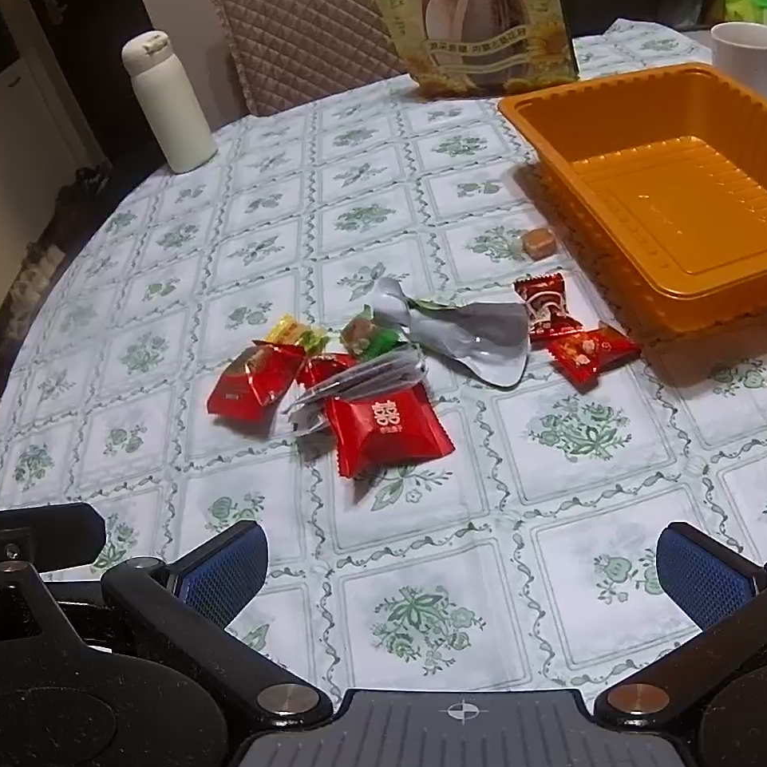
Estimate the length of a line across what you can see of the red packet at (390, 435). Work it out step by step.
Real size ≈ 3.8 cm
Endpoints: (382, 395), (397, 464)
Size in the image = √((397 − 382)² + (464 − 395)²) = 71 px
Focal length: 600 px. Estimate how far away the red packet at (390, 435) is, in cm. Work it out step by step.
Depth = focal length × real size / size in the image = 600 × 3.8 / 71 = 32.1 cm
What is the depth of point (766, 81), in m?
0.465
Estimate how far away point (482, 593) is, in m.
0.272
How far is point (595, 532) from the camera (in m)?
0.281
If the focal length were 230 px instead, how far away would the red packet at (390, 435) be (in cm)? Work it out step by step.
Depth = focal length × real size / size in the image = 230 × 3.8 / 71 = 12.3 cm
